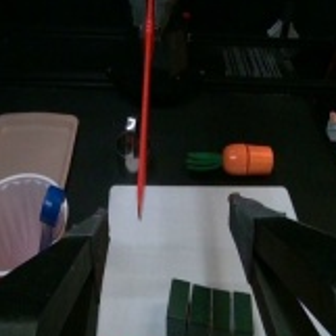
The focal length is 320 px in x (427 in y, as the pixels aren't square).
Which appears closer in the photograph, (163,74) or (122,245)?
(122,245)

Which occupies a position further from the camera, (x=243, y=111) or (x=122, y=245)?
(x=243, y=111)

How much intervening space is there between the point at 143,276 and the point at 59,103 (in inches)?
12.30

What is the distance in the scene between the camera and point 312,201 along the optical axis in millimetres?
465

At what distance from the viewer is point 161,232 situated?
0.414 m

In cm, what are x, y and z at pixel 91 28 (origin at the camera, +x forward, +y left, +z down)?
(70.1, 16.9, -22.9)

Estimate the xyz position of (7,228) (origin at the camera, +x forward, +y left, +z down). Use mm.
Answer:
(344, 174, 49)

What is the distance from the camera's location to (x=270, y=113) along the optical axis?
0.575 meters

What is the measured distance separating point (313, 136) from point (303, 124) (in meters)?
0.027

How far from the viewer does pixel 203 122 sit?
545mm

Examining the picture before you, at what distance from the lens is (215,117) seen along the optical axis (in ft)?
1.815

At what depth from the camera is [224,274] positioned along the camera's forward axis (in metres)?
0.383

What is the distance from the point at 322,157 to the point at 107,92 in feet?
1.238

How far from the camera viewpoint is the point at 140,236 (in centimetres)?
40.9

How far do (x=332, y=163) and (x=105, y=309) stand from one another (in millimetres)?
387

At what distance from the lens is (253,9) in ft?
2.321

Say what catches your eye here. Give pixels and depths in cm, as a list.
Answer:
- dark green sushi roll (213, 313): 31.2 cm

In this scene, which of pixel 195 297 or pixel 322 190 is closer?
pixel 195 297
